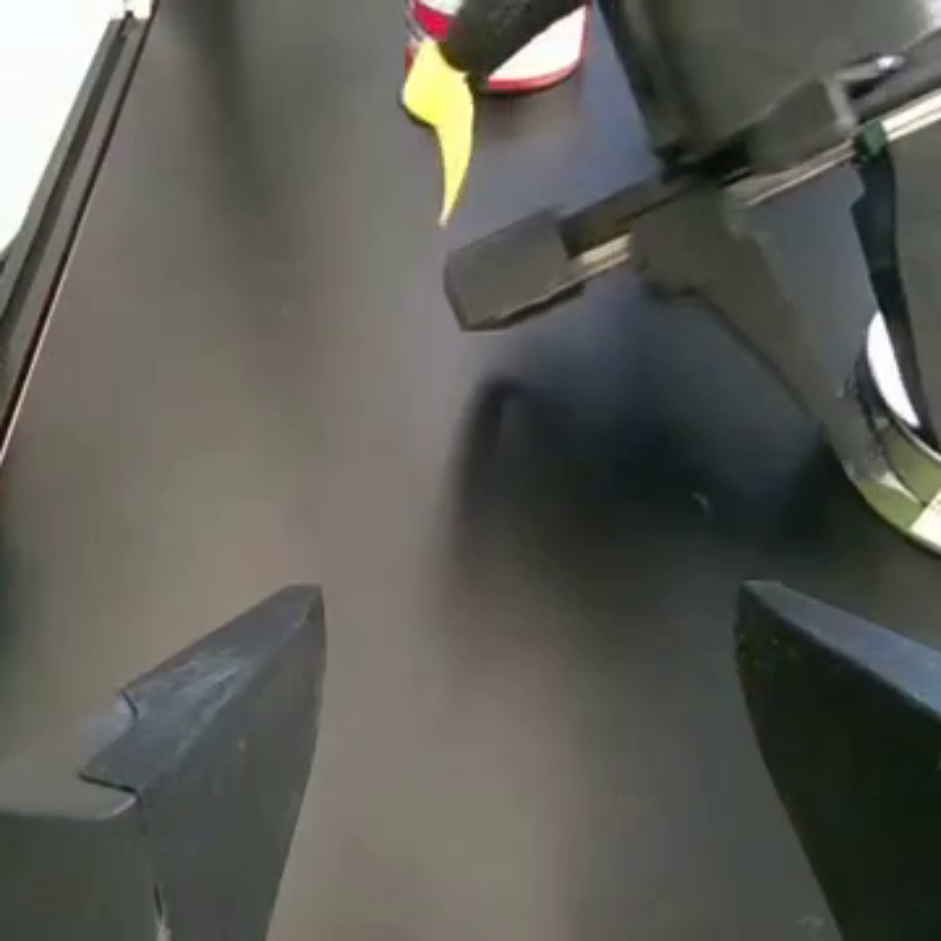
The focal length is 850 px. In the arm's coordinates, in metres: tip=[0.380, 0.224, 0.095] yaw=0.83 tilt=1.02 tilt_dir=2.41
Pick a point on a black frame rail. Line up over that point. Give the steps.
Black frame rail: at (32, 314)
Where the gripper would land: (522, 832)
Offset right in the picture ≈ -0.161 m
Offset up in the picture ≈ 0.169 m
Picture right, in the arm's axes = (cos(yaw), sin(yaw)) = (cos(0.83), sin(0.83)) = (0.675, 0.738)
Picture up, in the arm's axes = (-sin(yaw), cos(yaw)) = (-0.738, 0.675)
Move = offset right · picture right + offset up · picture up = -0.161 · (0.675, 0.738) + 0.169 · (-0.738, 0.675) = (-0.233, -0.005) m
New position = tip + move = (0.380, 0.224) + (-0.233, -0.005) = (0.147, 0.219) m
Distance to move = √((-0.233)² + (-0.005)²) = 0.233 m
Already lined up (within 0.02 m)? 0.233 ≥ 0.02, so no
